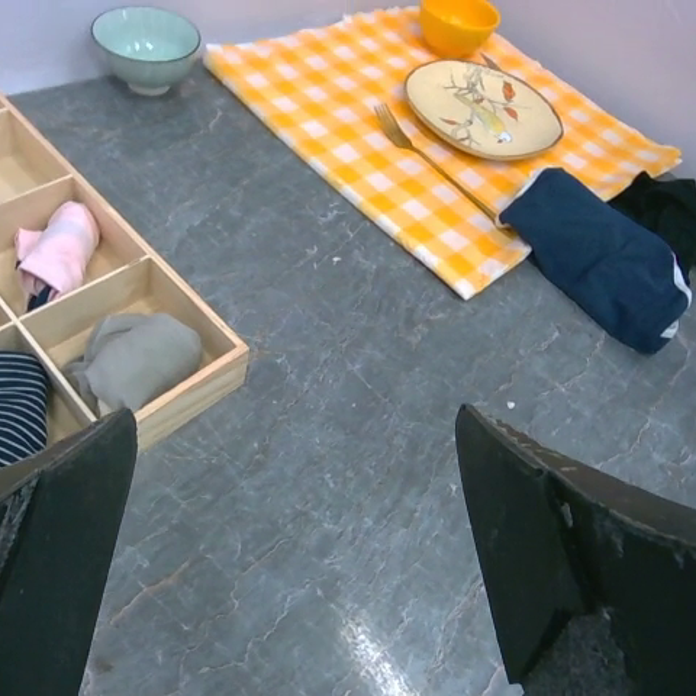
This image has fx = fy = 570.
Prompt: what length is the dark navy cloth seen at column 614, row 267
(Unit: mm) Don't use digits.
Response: one hundred ninety-one millimetres

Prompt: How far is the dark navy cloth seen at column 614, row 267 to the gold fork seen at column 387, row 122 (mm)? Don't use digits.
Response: two hundred ninety-nine millimetres

